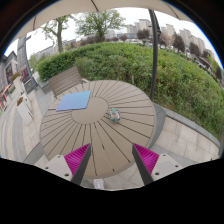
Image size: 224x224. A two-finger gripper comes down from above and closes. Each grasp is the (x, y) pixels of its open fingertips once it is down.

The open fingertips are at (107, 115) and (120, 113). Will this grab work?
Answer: Yes

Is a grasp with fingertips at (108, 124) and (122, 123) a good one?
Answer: No

